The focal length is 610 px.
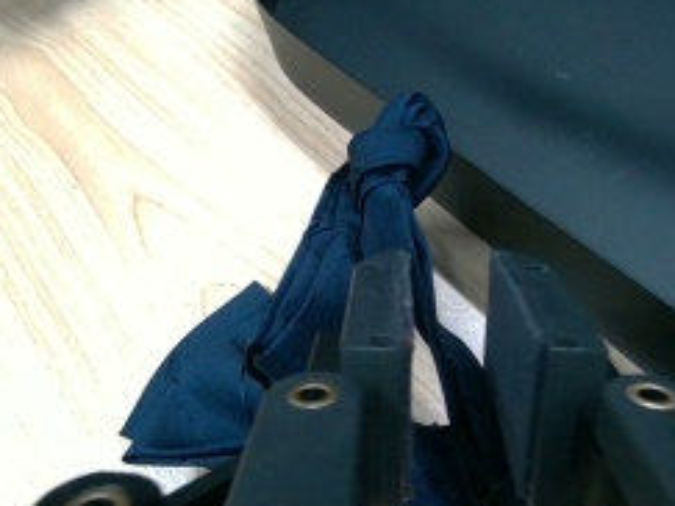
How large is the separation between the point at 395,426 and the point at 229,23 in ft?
0.670

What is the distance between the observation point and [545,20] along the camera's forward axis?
0.640 ft

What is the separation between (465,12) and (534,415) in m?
0.170

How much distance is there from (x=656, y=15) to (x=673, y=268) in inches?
3.76

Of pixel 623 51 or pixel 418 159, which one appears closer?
pixel 418 159

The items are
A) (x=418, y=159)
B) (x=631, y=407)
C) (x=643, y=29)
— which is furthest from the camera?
(x=643, y=29)

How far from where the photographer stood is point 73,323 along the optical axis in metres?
0.172

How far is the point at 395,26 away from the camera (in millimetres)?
211

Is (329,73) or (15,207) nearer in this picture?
(329,73)

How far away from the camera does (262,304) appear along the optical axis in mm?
150

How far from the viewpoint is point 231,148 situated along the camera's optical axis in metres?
0.198

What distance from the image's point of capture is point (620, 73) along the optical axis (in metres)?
0.174

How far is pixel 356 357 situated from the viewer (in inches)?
2.86

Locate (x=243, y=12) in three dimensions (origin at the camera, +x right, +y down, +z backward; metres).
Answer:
(-0.036, -0.093, -0.242)

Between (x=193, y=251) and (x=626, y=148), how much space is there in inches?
4.86

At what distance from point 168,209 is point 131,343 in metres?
0.045

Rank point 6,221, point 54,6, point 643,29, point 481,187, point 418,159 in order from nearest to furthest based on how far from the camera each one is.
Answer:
point 418,159 → point 481,187 → point 643,29 → point 6,221 → point 54,6

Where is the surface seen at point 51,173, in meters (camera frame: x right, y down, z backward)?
(-0.094, -0.026, -0.211)

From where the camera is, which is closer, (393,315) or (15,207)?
(393,315)

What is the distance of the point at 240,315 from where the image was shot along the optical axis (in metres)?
0.149

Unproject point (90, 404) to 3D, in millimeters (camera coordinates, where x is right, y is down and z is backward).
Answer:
(-61, 38, -155)

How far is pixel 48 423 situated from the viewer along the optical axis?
155 mm

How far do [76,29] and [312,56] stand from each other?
13.7cm
